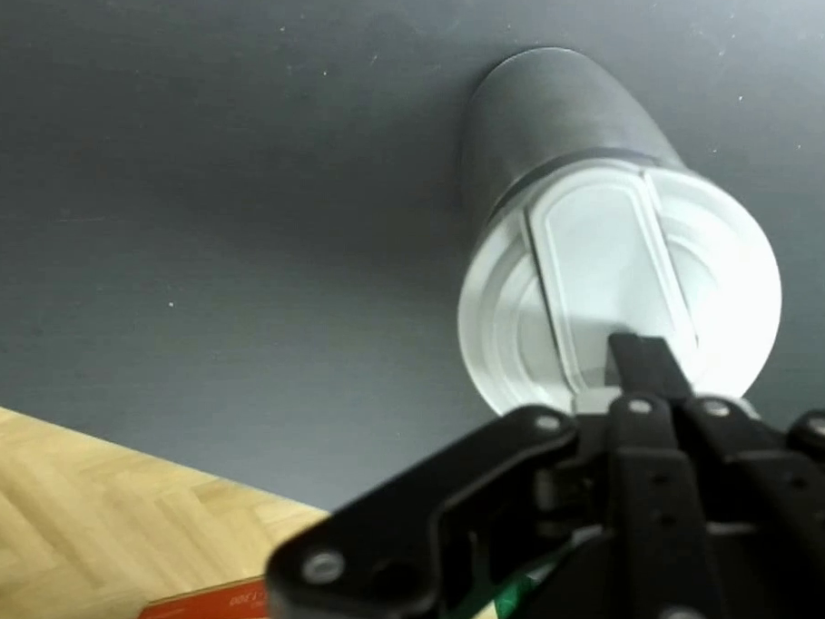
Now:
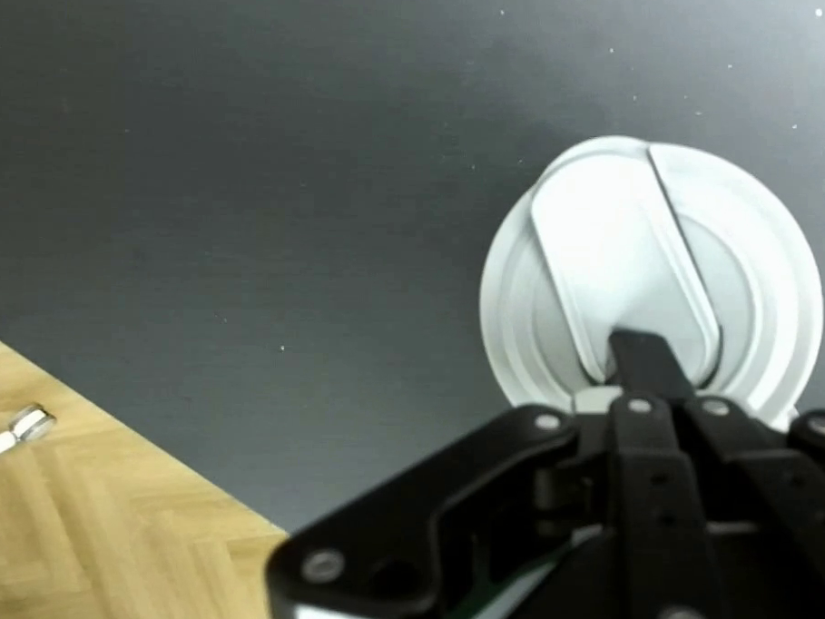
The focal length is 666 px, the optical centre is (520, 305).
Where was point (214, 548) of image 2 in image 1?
[181, 497]
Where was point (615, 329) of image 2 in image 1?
moved
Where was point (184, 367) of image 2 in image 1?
[71, 345]
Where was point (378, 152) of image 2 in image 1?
[214, 74]
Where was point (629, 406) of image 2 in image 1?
on the gripper
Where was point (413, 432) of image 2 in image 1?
[332, 359]
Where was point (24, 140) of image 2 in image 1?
out of view
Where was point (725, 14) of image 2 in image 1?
out of view
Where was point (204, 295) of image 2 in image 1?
[68, 266]
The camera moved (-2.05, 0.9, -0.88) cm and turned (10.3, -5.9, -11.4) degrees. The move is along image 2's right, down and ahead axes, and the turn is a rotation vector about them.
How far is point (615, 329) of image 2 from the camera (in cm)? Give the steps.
In image 1: it moved, so can't triangulate
Estimated depth ≈ 17.9 cm
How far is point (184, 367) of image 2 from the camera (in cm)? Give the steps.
In image 1: (71, 345)
Lens distortion: small
With the camera's turn undone = (71, 345) rotated by (-10.3, 5.9, 11.4) degrees = (148, 381)
Shift in x = 148 − 184 = -36 px
Pixels from centre = 148 − 520 = -372 px
Depth = (focal length × move right − pixels from centre × move ahead) ÷ shift = (666 × (-2.05) − (-372) × (-0.88)) ÷ (-36) = (-1365.3 − 327.36) ÷ (-36) = -1692.66 ÷ (-36) = 47.0 cm
